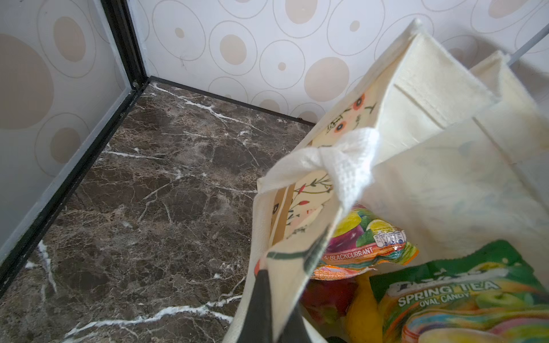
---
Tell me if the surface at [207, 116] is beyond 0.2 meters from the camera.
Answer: yes
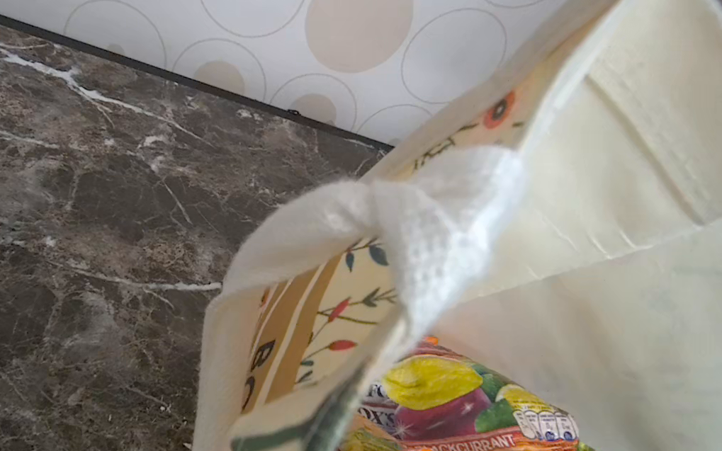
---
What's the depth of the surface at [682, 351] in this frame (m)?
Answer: 0.240 meters
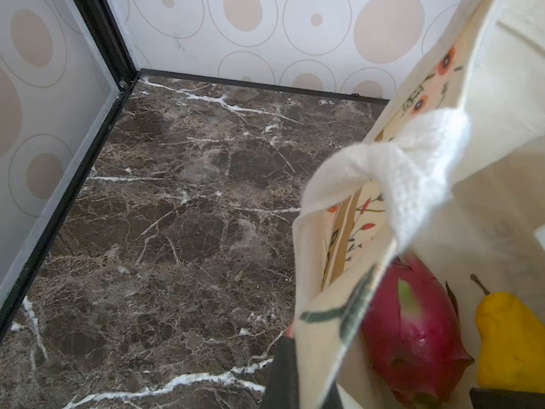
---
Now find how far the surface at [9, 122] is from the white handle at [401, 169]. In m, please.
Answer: 0.445 meters
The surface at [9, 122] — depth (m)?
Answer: 0.351 meters
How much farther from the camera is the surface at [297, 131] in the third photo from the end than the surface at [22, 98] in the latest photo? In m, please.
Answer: 0.122 meters
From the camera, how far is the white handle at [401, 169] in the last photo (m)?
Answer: 0.065 meters
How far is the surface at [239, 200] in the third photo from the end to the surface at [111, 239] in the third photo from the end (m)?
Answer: 0.188 meters
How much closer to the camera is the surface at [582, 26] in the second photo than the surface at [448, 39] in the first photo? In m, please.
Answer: 0.261 meters
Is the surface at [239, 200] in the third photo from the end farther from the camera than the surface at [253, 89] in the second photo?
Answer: no
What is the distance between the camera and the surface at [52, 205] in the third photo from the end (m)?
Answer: 0.302 meters
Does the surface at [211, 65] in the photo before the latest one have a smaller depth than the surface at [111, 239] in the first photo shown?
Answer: no
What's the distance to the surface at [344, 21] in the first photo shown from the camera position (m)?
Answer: 0.368 meters
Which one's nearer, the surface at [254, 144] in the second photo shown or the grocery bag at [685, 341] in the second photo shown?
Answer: the grocery bag at [685, 341] in the second photo shown
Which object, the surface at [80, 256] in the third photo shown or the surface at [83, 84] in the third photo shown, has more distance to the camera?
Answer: the surface at [83, 84] in the third photo shown
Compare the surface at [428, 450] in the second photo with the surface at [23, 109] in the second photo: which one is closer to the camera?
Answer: the surface at [428, 450] in the second photo
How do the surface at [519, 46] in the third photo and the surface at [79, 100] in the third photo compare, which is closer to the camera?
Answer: the surface at [519, 46] in the third photo
